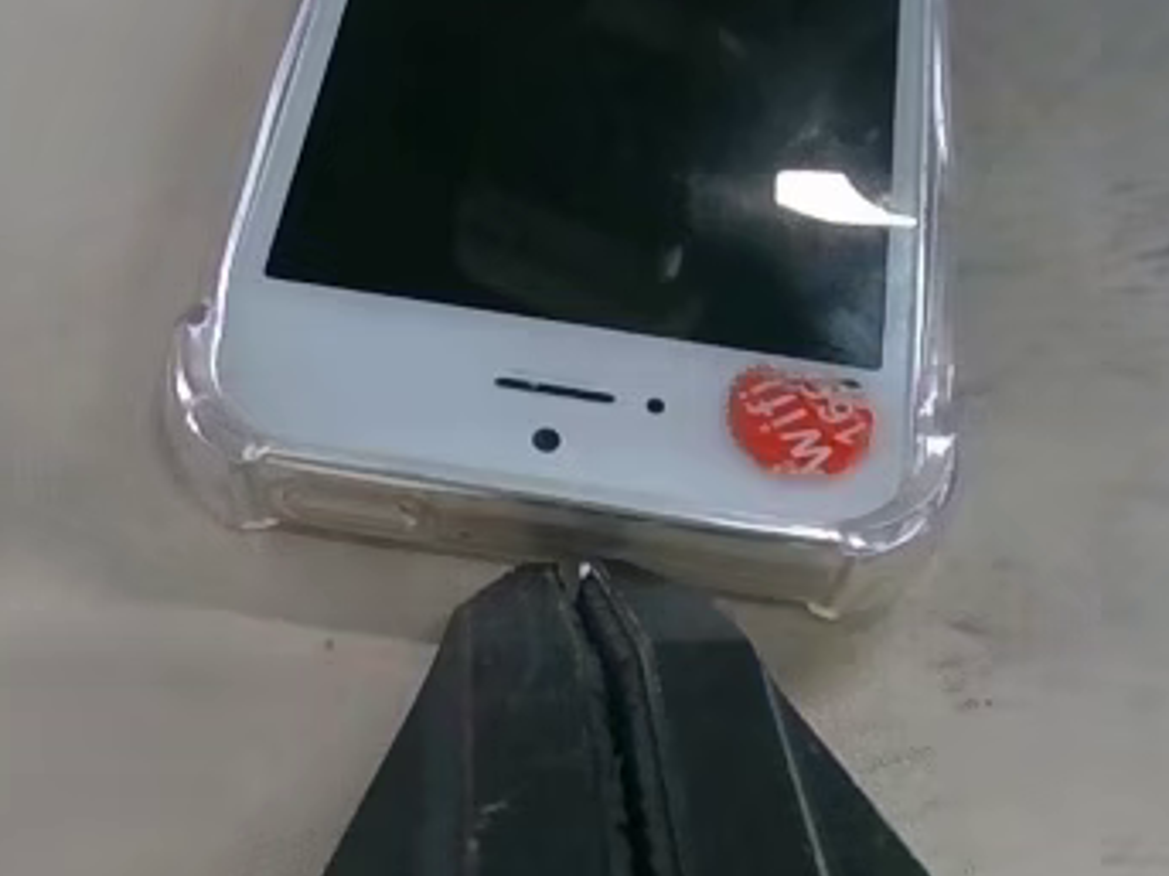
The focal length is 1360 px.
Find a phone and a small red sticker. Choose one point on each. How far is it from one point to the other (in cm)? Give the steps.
Phone: pixel (577, 267), depth ≈ 11.0 cm
Small red sticker: pixel (799, 420), depth ≈ 10.3 cm
Gap in the image plane ≈ 2.1 cm
Depth gap = 11.0 - 10.3 = 0.7 cm
Distance = √(gap in the image plane² + depth gap²) = √(2.1² + 0.7²) = 2.2 cm
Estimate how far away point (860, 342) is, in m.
0.11
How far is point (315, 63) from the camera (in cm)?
11.8
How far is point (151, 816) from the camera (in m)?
0.10
